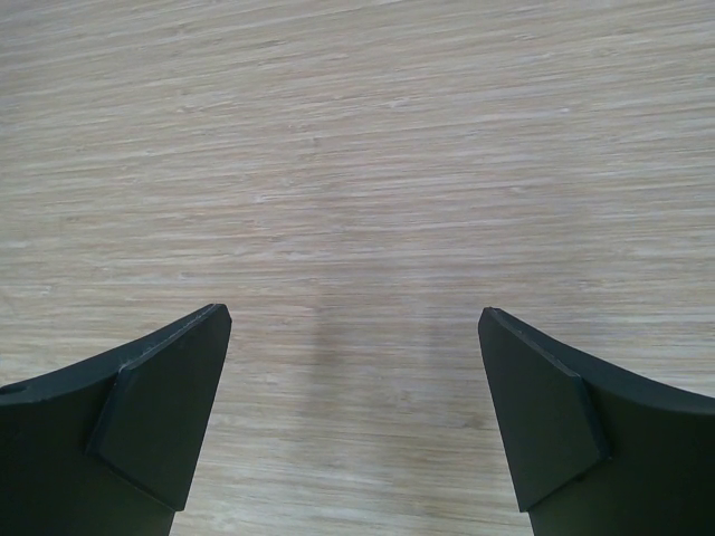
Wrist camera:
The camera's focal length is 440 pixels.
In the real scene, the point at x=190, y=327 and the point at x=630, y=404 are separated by 10.3 cm, point to point.
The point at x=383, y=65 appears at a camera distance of 29.1 cm.
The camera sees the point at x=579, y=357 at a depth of 9.9 cm.
